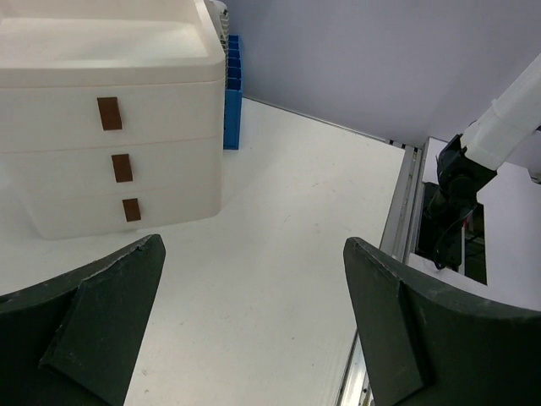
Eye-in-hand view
So how far away from us is pixel (236,67) in this picture? Round it. Say it as you would aloud.
seventy-one centimetres
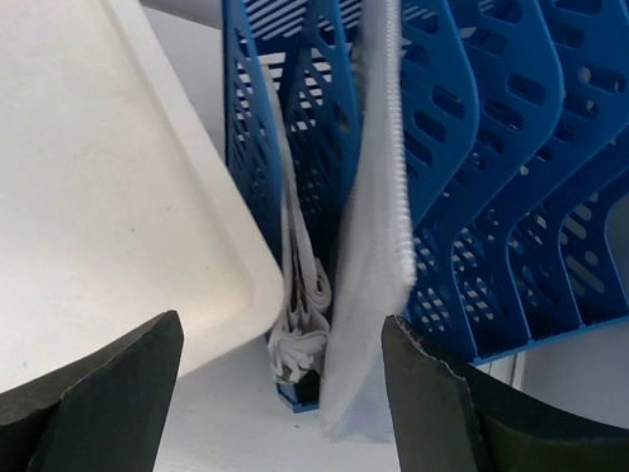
So how far away from us is pixel (618,260) in this picture? Round it. Say it as you would aloud.
fifty centimetres
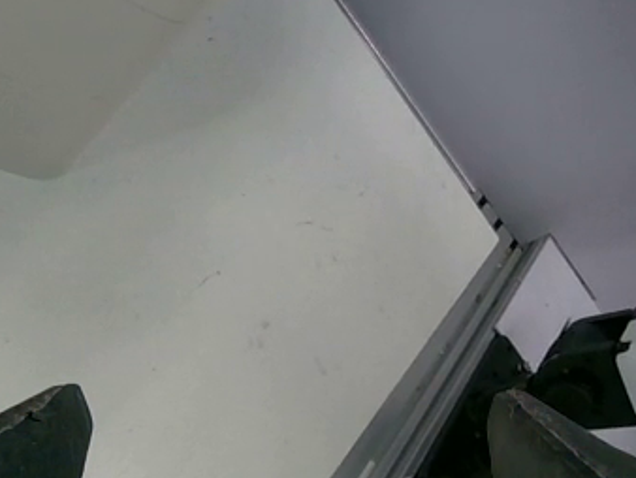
So how far away from us is pixel (166,36) in this picture? Round it. Say it as you would aloud.
thirty-five centimetres
